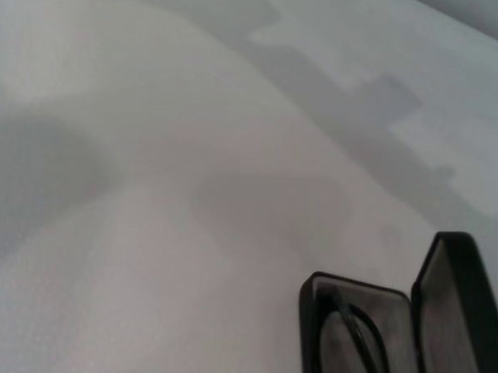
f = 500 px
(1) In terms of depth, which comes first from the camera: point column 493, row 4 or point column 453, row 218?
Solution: Point column 453, row 218.
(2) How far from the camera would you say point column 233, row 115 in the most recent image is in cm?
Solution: 35.2 cm.
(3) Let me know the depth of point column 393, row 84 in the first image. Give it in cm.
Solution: 47.3 cm.
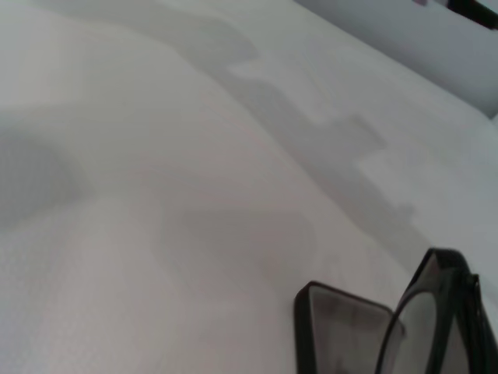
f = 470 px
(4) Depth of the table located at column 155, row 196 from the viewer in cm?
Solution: 28.4 cm.
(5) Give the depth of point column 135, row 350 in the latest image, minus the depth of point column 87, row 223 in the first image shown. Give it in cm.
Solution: -3.8 cm.
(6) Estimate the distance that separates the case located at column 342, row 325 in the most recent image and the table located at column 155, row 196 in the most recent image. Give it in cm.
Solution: 13.2 cm.
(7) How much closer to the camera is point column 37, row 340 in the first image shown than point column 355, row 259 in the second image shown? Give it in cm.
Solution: 12.1 cm.
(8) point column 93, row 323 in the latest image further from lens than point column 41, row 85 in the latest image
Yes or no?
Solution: No.
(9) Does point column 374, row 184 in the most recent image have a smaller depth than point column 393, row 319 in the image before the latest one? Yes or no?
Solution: No.
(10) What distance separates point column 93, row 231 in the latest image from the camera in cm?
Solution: 24.7 cm.
